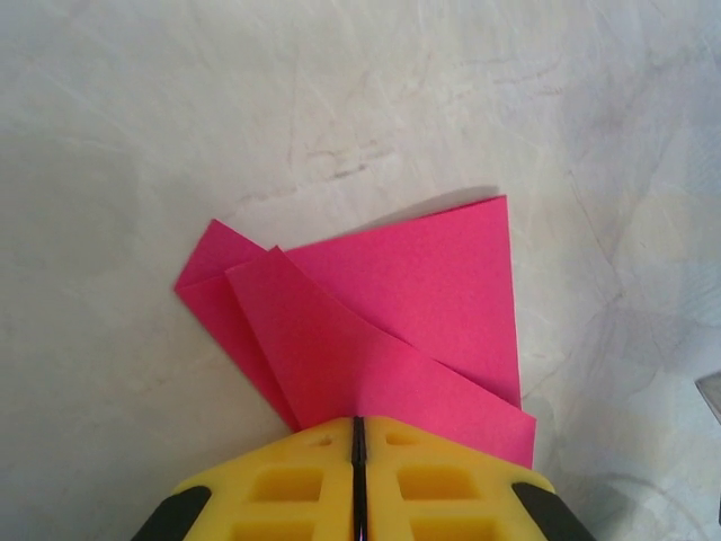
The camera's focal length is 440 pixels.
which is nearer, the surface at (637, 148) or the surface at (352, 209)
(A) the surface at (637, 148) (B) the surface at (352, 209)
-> B
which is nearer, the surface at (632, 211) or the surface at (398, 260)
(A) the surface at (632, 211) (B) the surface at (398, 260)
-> B
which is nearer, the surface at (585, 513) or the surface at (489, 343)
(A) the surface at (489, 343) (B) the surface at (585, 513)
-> A
